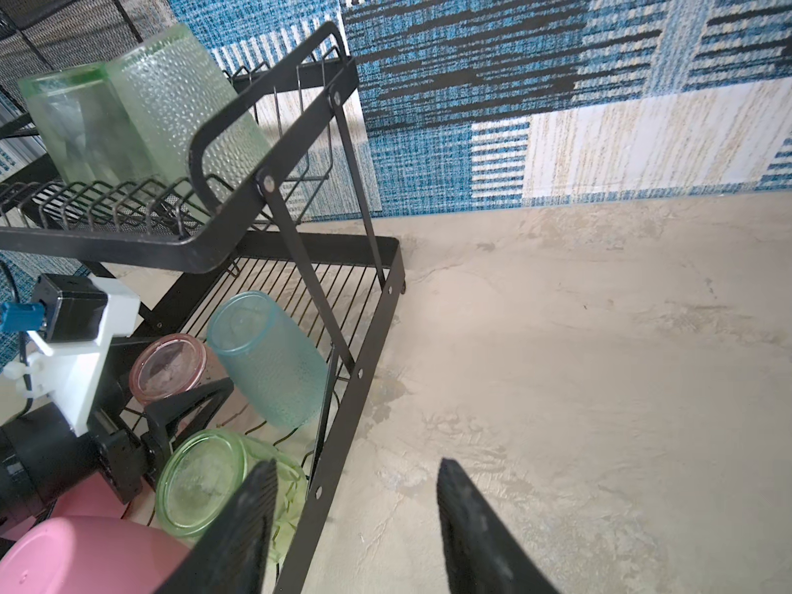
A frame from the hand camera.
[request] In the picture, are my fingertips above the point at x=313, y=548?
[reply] yes
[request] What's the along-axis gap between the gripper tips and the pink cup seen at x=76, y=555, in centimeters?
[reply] 5.1
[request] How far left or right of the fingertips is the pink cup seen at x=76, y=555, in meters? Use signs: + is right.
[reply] -0.164
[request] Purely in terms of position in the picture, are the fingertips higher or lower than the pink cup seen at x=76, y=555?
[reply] higher
